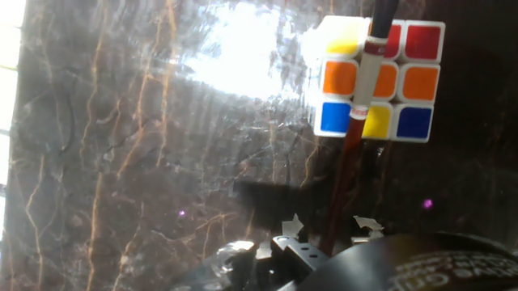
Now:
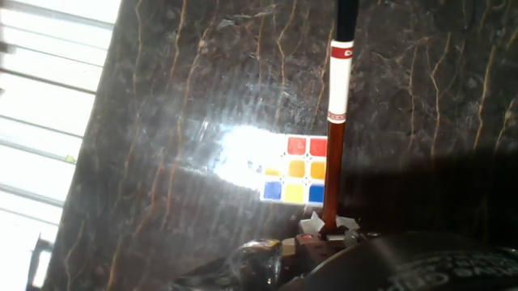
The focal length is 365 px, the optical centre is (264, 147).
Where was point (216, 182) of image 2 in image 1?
[234, 99]
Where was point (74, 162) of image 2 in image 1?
[14, 68]
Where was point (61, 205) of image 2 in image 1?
[8, 134]
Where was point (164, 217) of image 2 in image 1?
[160, 150]
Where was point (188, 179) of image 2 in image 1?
[190, 95]
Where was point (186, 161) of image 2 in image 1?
[186, 66]
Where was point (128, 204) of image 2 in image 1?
[104, 131]
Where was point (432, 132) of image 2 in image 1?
out of view
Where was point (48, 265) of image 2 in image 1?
[4, 214]
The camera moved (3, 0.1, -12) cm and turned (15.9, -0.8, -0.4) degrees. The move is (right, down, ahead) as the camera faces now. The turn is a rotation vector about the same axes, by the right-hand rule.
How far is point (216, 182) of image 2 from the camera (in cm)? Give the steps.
In image 1: (234, 99)
Lens distortion: small
Without the rotation = (234, 99) rotated by (-15.9, 0.8, 0.4) degrees = (239, 201)
Parallax in x = 239 - 216 = 23 px
Pixels from centre = 239 - 264 = -25 px
Depth = (focal length * move right - pixels from centre * move ahead) / parallax = (365 * 3 - (-25) * (-12)) / 23 = (1095 - 300) / 23 = 795 / 23 = 34.6 cm
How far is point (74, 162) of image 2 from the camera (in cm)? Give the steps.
In image 1: (14, 68)
Lens distortion: small
Without the rotation = (14, 68) rotated by (-15.9, 0.8, 0.4) degrees = (27, 169)
Parallax in x = 27 - 74 = -47 px
Pixels from centre = 27 - 264 = -237 px
Depth = (focal length * move right - pixels from centre * move ahead) / parallax = (365 * 3 - (-237) * (-12)) / (-47) = (1095 - 2844) / (-47) = -1749 / (-47) = 37.2 cm
